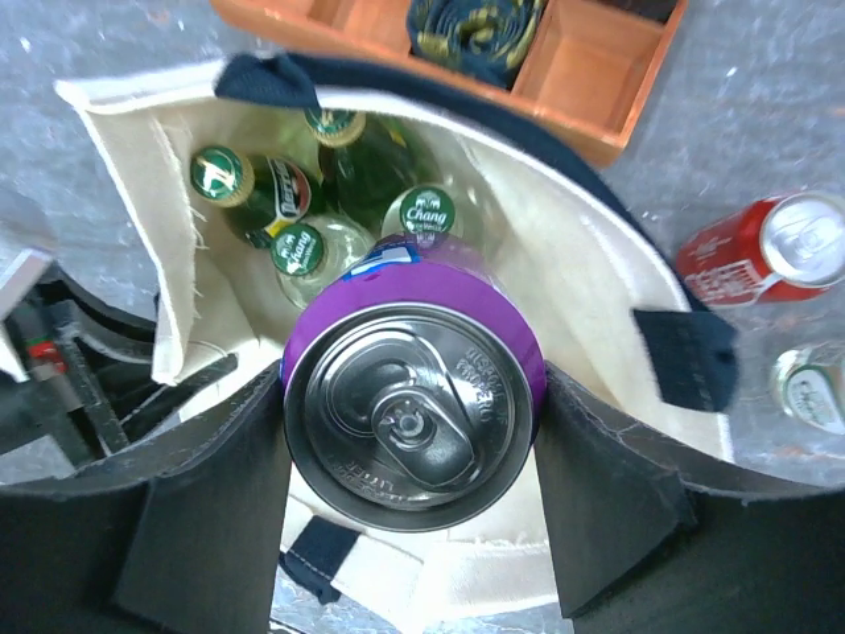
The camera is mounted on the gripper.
Estimate the width of the purple can @ (415, 373): is it above 4 cm? (Y/N) Y
Using the purple can @ (415, 373) as the anchor, say whether the Chang bottle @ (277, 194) is right or left of it in the image. left
To get to the purple can @ (415, 373), which way along the depth axis does the red can @ (775, 251) move, closer to the camera or farther from it? closer
Imagine someone sliding the Chang bottle over to the red can @ (775, 251). Right or left, in the image? right
If the gripper picked up the Chang bottle, would it bring it closer to the camera or farther from the camera to place it at the purple can @ (415, 373)? closer
Down or up in the picture: which way must the purple can @ (415, 373) go to end up at the Chang bottle? up
